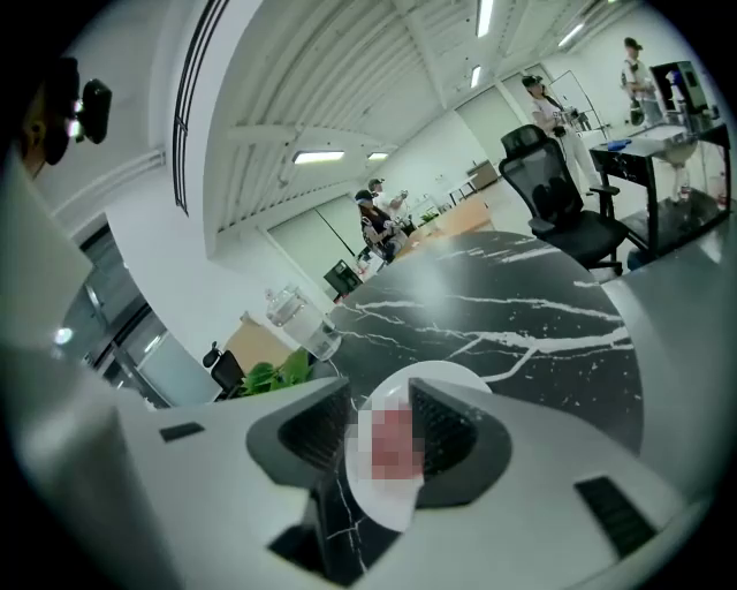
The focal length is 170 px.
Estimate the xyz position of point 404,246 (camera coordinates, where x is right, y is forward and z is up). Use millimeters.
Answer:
(380, 1941, 542)

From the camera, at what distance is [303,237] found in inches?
141.80

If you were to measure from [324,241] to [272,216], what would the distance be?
4.250ft

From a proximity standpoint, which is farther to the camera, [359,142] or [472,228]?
[359,142]

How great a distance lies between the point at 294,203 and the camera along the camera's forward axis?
3.477 m

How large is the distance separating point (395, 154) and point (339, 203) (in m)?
2.262

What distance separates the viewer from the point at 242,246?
257.8 cm

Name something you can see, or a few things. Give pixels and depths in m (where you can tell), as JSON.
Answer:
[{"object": "plate", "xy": [448, 375], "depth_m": 0.150}, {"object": "meat", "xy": [392, 444]}]

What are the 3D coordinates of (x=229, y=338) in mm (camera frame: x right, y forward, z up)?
(-1967, 1985, -625)

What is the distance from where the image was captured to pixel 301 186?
10.534 ft

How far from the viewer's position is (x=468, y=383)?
0.129 m

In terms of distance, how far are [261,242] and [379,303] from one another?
10.823 feet

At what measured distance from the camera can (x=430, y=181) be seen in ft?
14.517

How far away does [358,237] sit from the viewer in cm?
474.6

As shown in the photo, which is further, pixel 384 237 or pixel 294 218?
pixel 294 218

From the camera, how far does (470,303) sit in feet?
0.702

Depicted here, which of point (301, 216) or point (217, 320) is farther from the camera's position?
point (301, 216)

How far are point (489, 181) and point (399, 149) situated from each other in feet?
8.964
